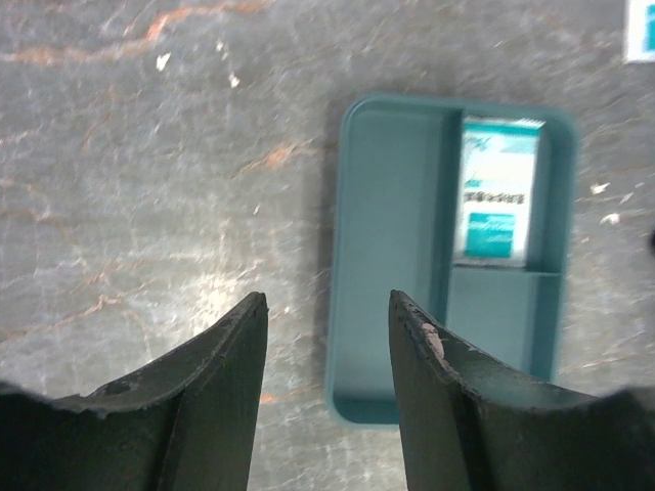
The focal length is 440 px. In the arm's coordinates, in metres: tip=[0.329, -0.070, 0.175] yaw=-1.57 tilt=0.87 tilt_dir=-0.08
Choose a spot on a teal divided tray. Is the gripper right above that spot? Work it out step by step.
Teal divided tray: pixel (495, 306)
Going straight down, the gripper lands at: (309, 269)
Offset right in the image ≈ 0.134 m
Offset up in the image ≈ -0.029 m
Image right, in the arm's axes = (cos(yaw), sin(yaw)) = (cos(-1.57), sin(-1.57)) = (0.001, -1.000)
Image up, in the arm's axes = (-sin(yaw), cos(yaw)) = (1.000, 0.001)
Move = offset right × image right + offset up × image up = 0.134 × (0.001, -1.000) + (-0.029) × (1.000, 0.001) = (-0.029, -0.134) m
New position = tip + move = (0.329, -0.070) + (-0.029, -0.134) = (0.300, -0.204) m
Length of the move = √((-0.029)² + (-0.134)²) = 0.137 m
Lined up (within 0.02 m)? 0.137 ≥ 0.02, so no
